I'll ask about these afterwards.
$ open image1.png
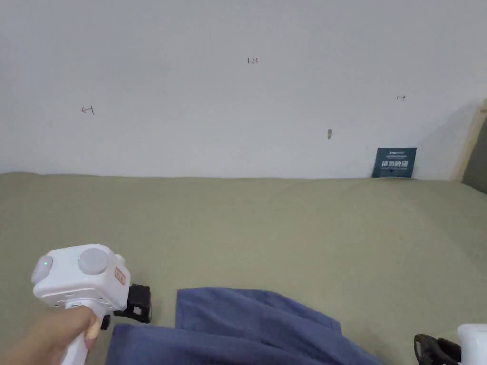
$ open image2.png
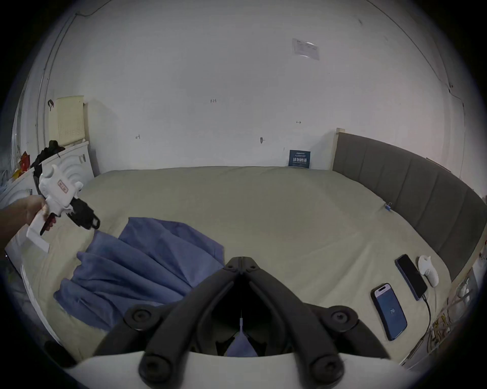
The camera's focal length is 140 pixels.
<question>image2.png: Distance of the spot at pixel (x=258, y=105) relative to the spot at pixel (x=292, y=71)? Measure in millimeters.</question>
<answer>388</answer>
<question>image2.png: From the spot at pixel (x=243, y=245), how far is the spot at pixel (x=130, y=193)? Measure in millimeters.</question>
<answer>625</answer>
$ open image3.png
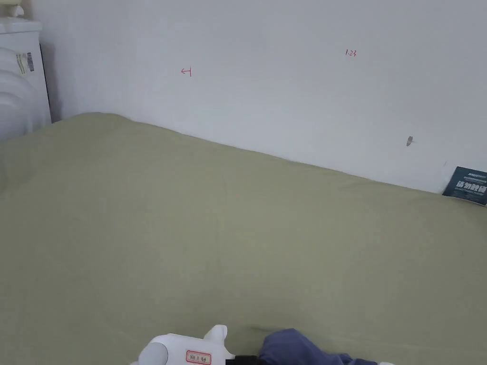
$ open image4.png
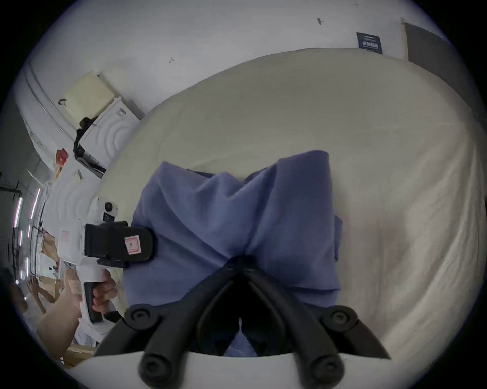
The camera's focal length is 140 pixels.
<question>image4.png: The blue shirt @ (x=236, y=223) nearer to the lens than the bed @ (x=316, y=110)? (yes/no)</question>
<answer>Yes.</answer>
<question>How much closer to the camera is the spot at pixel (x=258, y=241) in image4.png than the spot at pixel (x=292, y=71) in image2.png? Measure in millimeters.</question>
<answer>646</answer>
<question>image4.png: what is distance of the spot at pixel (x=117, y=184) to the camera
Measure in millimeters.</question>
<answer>377</answer>
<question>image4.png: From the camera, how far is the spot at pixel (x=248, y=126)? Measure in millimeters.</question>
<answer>201</answer>
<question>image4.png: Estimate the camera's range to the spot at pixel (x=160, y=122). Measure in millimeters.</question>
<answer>474</answer>
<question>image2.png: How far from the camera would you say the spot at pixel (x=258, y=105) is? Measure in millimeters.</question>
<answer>869</answer>
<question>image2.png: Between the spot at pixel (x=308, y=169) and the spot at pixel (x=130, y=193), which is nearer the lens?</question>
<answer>spot at pixel (x=130, y=193)</answer>
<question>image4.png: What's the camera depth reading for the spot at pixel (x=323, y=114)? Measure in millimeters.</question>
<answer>158</answer>
